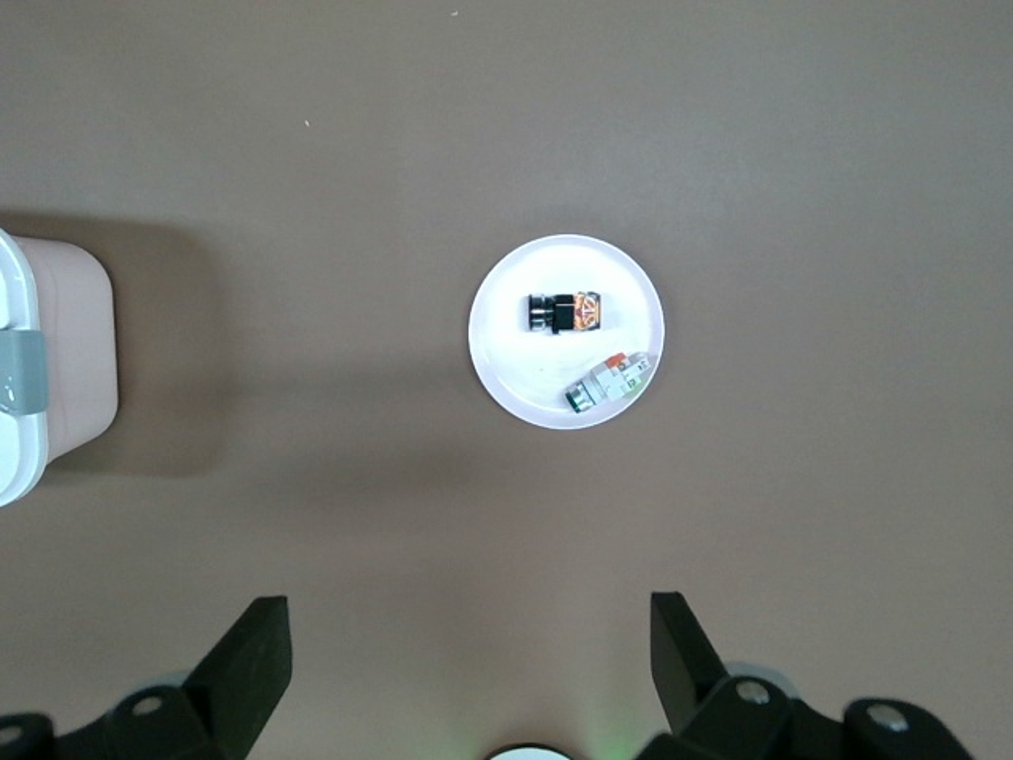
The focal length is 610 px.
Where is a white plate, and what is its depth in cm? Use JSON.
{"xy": [526, 368], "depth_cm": 60.1}
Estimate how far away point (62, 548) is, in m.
0.656
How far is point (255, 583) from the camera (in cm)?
65.5
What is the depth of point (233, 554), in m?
0.651
